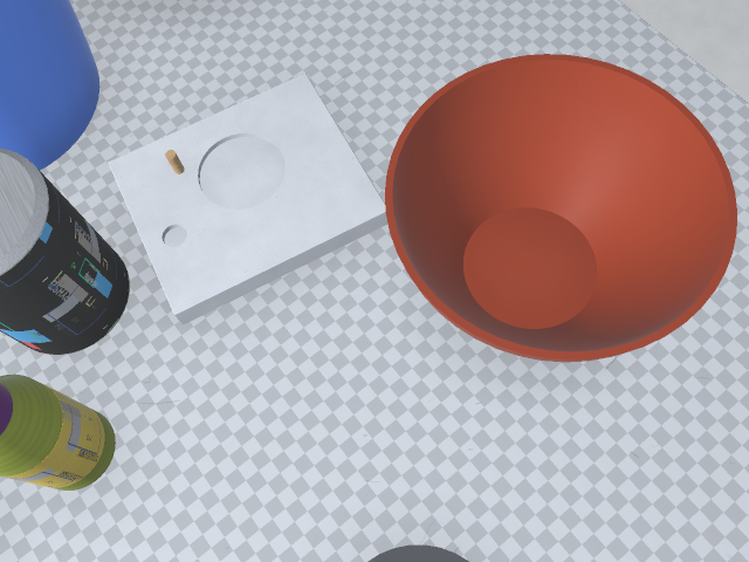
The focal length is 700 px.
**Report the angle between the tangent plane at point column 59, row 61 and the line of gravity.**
4°

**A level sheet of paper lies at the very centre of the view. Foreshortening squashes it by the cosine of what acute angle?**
23°

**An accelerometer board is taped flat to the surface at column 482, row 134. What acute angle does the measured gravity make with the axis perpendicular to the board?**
66°

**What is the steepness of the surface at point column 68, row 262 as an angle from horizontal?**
90°

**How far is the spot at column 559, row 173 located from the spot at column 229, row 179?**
7.8 inches

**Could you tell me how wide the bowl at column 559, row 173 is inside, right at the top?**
6.2 inches

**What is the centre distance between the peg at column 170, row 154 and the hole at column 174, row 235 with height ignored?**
1.8 inches

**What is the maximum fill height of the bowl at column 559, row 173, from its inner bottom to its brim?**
3.4 inches

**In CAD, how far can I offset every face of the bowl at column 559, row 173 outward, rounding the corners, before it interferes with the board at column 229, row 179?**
1.3 inches

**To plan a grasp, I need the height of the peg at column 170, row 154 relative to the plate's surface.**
0.7 inches

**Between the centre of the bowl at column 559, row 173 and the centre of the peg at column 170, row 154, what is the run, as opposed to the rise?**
8.7 inches

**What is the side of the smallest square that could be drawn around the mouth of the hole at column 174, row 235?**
0.6 inches

